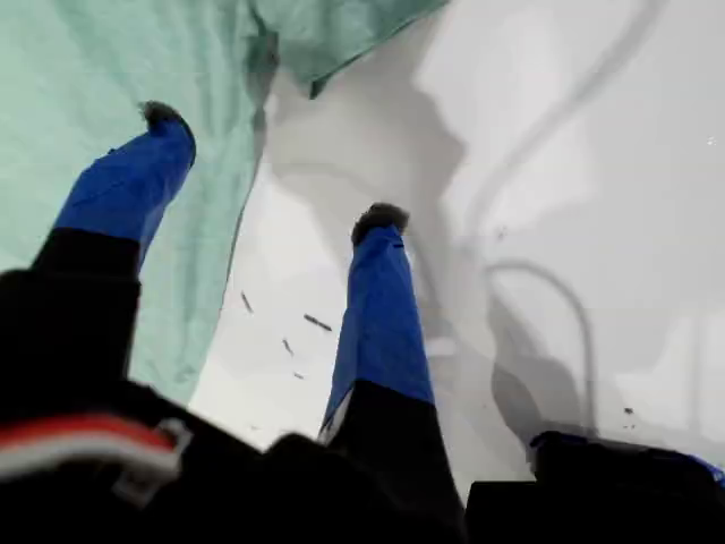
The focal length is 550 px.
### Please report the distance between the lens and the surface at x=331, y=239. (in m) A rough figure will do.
From where the picture was taken, the surface at x=331, y=239 is about 0.25 m away.

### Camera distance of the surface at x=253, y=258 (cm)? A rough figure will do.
The surface at x=253, y=258 has a depth from the camera of 28 cm.

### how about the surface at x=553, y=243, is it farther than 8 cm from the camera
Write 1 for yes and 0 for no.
1

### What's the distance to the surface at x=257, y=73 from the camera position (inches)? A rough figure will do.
The surface at x=257, y=73 appears at a camera distance of 8 in.

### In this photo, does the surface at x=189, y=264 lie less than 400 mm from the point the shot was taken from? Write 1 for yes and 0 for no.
1

